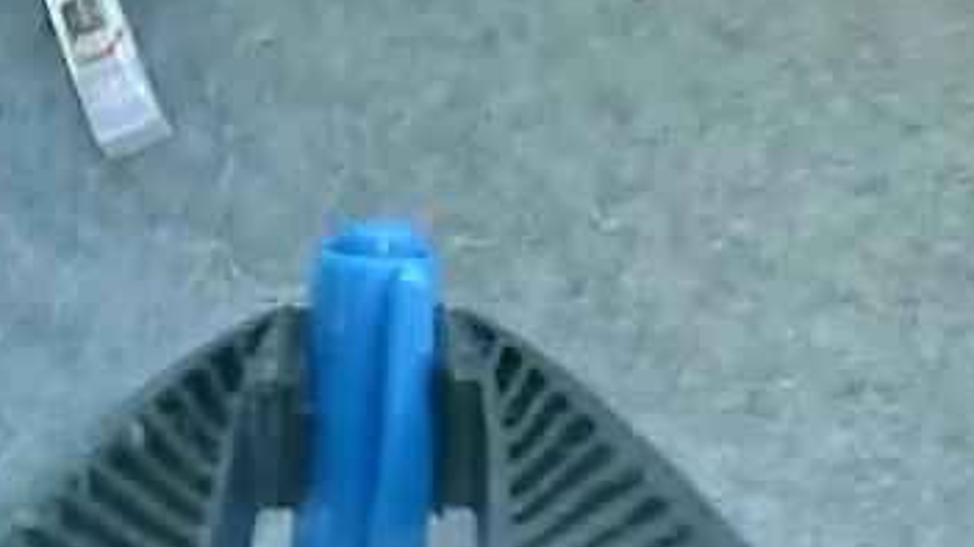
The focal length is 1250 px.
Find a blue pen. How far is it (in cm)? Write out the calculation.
Pixel: (370, 467)
Edge pixels: (309, 491), (430, 501)
Size in pixels = sqrt((430 - 309)^2 + (501 - 491)^2) = 121 px
Physical size: about 1.2 cm
Distance = focal length * physical size / size in pixels = 1250 * 1.2 / 121 = 12.4 cm
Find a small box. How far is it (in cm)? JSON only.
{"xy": [92, 26], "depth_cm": 30.4}
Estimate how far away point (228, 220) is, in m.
0.297
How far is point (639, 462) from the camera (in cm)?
10.7
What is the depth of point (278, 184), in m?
0.300
